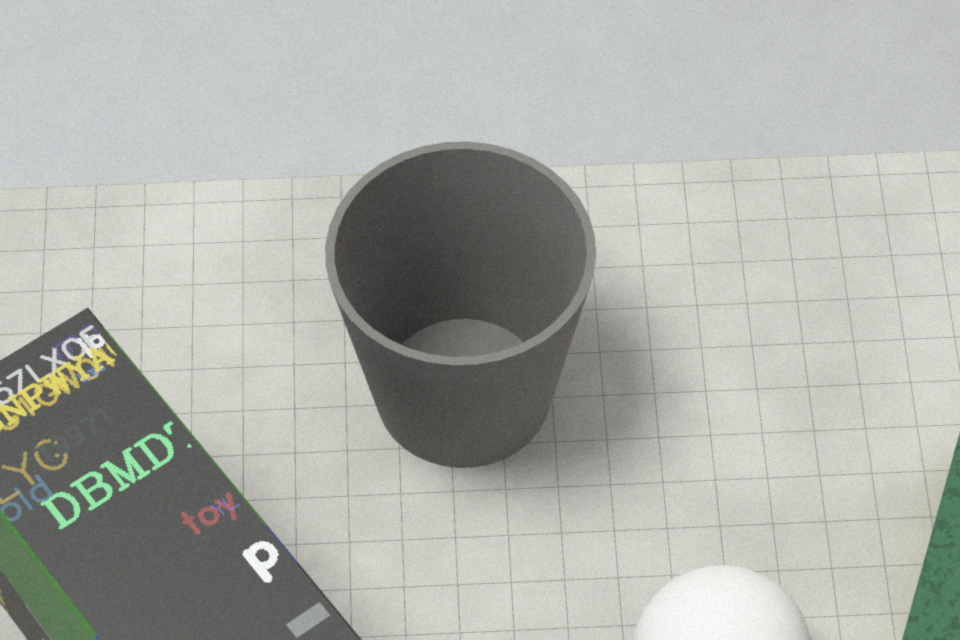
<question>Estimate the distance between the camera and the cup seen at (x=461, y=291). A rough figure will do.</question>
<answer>The camera sees the cup seen at (x=461, y=291) at a depth of 98 cm.</answer>
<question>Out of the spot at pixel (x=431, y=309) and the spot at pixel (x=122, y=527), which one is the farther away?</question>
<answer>Of the spot at pixel (x=431, y=309) and the spot at pixel (x=122, y=527), the one sitting further away is the spot at pixel (x=431, y=309).</answer>
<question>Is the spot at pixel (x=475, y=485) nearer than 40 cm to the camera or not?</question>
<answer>Nope</answer>
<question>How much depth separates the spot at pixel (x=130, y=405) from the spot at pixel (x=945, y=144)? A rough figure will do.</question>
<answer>The front-to-back separation from the spot at pixel (x=130, y=405) back to the spot at pixel (x=945, y=144) is 119 cm.</answer>
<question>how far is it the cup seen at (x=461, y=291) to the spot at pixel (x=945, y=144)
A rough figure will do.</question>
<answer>Measured point to point, the cup seen at (x=461, y=291) and the spot at pixel (x=945, y=144) are 113 cm apart.</answer>
